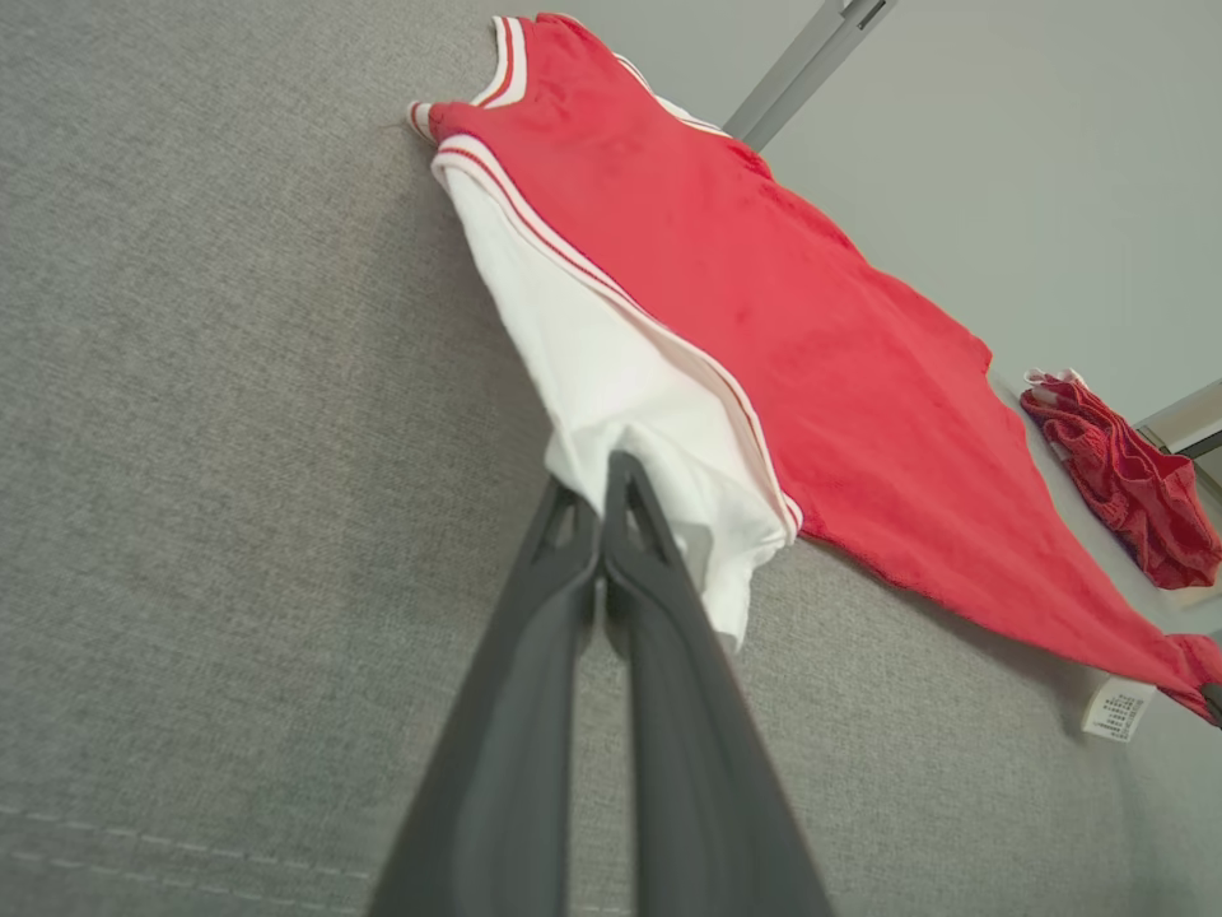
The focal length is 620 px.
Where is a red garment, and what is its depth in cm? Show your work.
Location: (1137, 482)
Opposite edges: (1053, 376), (1215, 574)
Span in the image = √((1215 − 1053)² + (574 − 376)²) = 256 px
Real span ≈ 18.7 cm
Distance from the camera = focal length × real span / span in the image = 620 × 18.7 / 256 = 45.3 cm
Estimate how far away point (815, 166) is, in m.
0.769
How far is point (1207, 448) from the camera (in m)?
3.426
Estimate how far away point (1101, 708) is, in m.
0.282
